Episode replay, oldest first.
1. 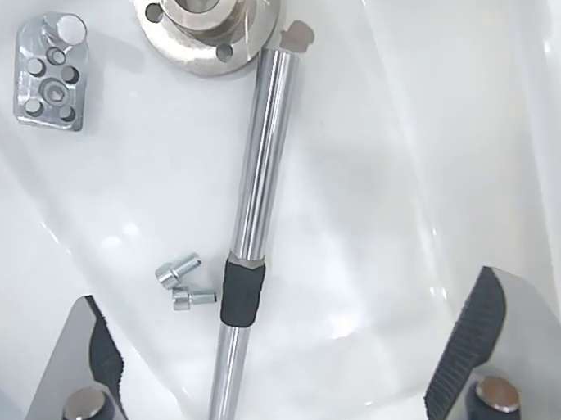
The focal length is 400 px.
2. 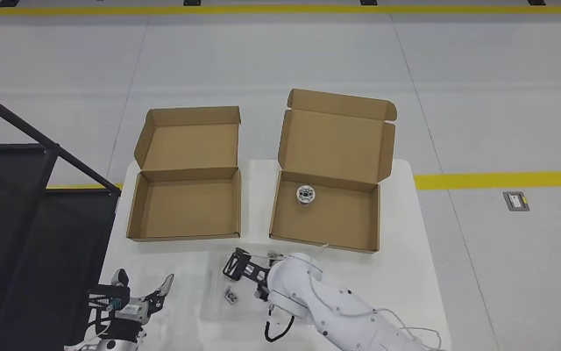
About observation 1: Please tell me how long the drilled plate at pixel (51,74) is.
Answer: Roughly 4.6 cm
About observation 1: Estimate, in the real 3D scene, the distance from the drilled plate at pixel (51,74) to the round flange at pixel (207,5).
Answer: Roughly 7.2 cm
